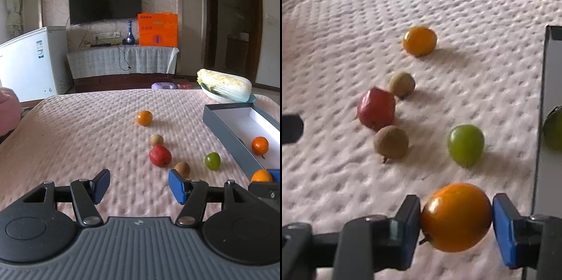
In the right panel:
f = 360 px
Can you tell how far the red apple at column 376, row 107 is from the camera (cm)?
28.7
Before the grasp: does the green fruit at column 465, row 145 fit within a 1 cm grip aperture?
no
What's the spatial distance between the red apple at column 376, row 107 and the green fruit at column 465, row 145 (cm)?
8.6
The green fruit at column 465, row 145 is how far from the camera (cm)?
24.9
